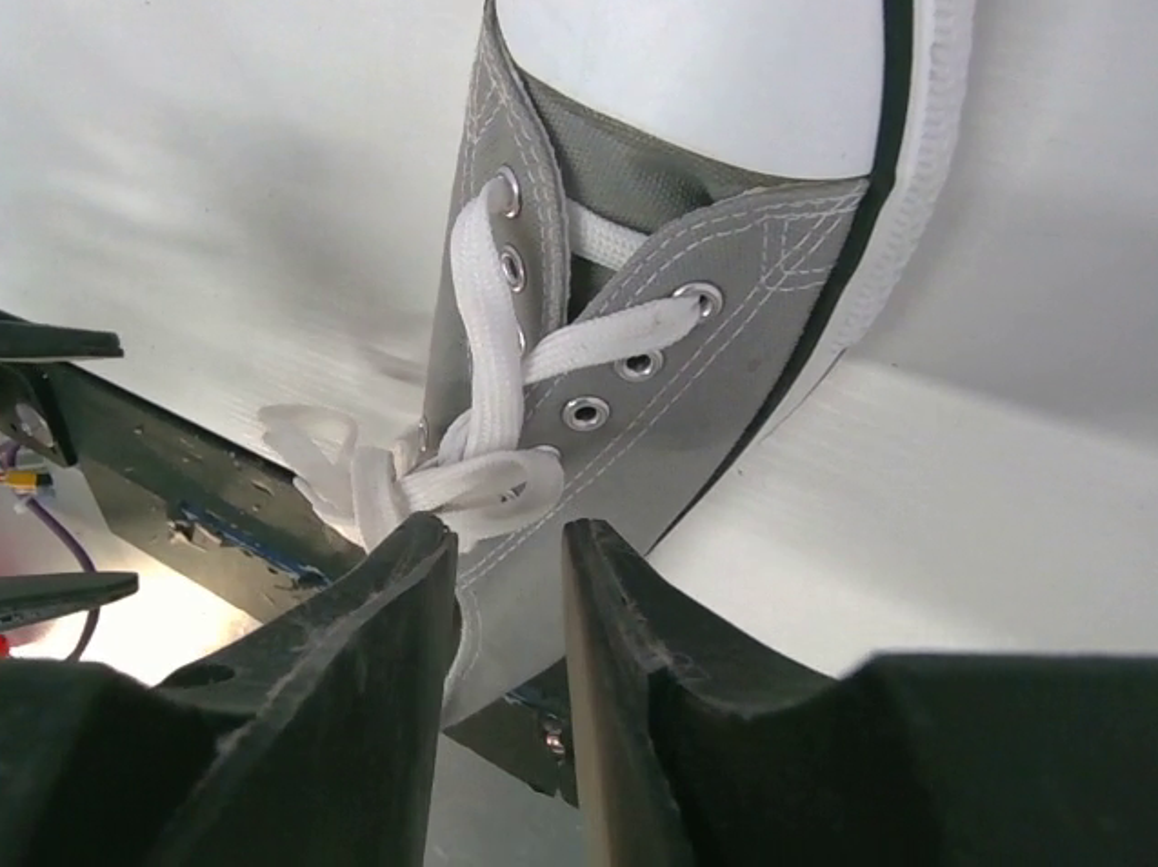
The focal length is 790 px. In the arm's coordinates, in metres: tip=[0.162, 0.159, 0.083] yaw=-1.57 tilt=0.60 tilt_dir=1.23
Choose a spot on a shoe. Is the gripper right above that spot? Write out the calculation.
Shoe: pixel (668, 280)
Going straight down, the gripper lands at: (554, 470)
Offset right in the image ≈ 0.014 m
Offset up in the image ≈ 0.042 m
Image right, in the arm's axes = (cos(yaw), sin(yaw)) = (cos(-1.57), sin(-1.57)) = (0.001, -1.000)
Image up, in the arm's axes = (-sin(yaw), cos(yaw)) = (1.000, 0.001)
Move = offset right * image right + offset up * image up = 0.014 * (0.001, -1.000) + 0.042 * (1.000, 0.001) = (0.042, -0.014) m
New position = tip + move = (0.162, 0.159) + (0.042, -0.014) = (0.204, 0.145) m
Length of the move = sqrt(0.042^2 + (-0.014)^2) = 0.044 m
Lined up (within 0.02 m)? 0.044 >= 0.02, so no
